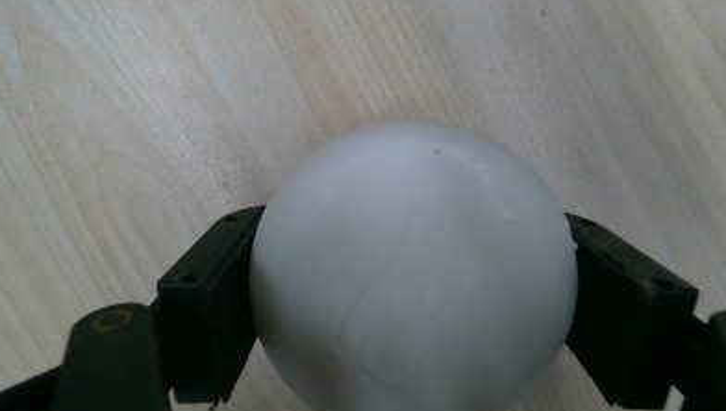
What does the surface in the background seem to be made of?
Light wood or wood-look laminate
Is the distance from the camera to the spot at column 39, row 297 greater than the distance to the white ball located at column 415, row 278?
yes
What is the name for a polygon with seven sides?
A heptagon
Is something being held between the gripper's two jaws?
Yes, a rounded object is between the two jaws.
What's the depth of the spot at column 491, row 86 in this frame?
around 10.3 cm
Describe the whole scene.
A smooth, whitish, rounded object sits between the two black jaws of a gripper. Behind it is a pale surface with a wood-grain pattern running diagonally.
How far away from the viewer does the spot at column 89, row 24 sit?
around 10.2 cm
